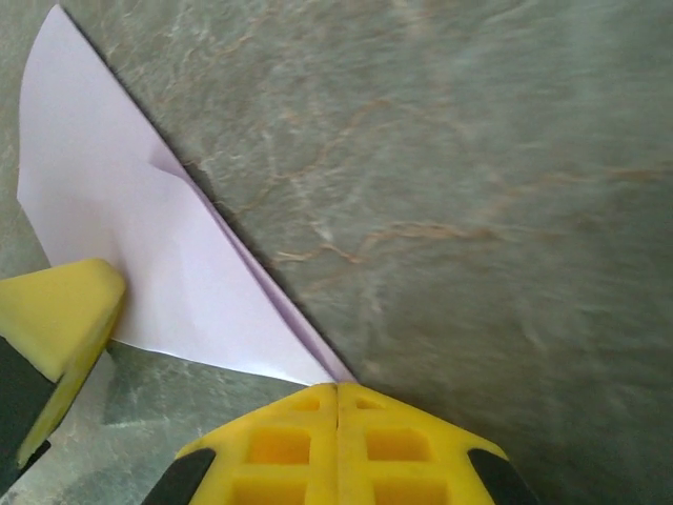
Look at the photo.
**Question:** Measure pixel (564, 67) to pixel (306, 189), straight line. Measure in millimetres. A rough figure will do.
**Answer:** 56 mm

**Question:** Please report the distance between the lens and pixel (205, 387). Measure in millimetres. A rough figure will do.
**Answer:** 127 mm

**Question:** What's the depth of pixel (284, 225) in this frame in millimetres? A rough figure will do.
**Answer:** 102 mm

